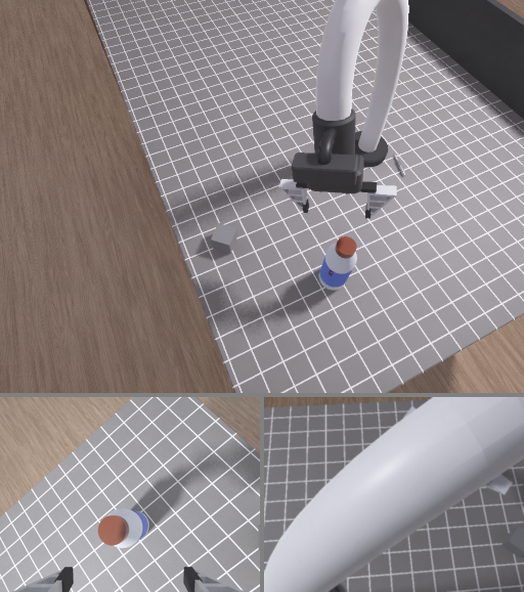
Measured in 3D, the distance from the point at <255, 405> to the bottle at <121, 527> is 58in.
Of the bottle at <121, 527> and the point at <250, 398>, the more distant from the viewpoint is the point at <250, 398>.
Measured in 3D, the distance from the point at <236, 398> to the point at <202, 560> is 54in.
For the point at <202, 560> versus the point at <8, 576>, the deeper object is the point at <8, 576>.
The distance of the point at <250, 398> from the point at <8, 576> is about 63in.
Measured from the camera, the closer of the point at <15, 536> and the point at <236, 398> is the point at <15, 536>.
